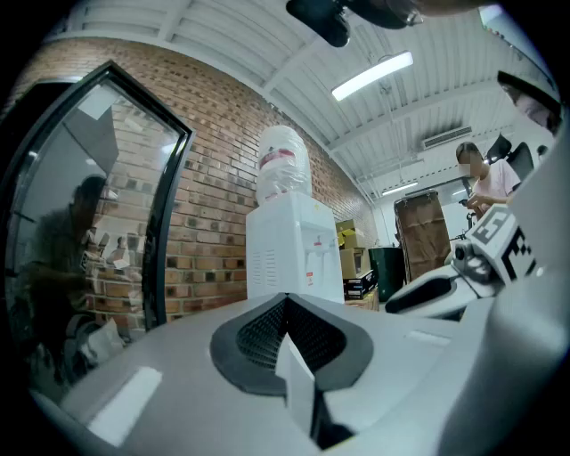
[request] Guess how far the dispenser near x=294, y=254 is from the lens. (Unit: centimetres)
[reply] 35.9
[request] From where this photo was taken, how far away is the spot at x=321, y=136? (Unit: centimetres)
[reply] 246.0
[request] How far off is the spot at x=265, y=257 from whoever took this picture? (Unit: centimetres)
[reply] 43.8
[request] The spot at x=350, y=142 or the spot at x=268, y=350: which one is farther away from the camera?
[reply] spot at x=350, y=142
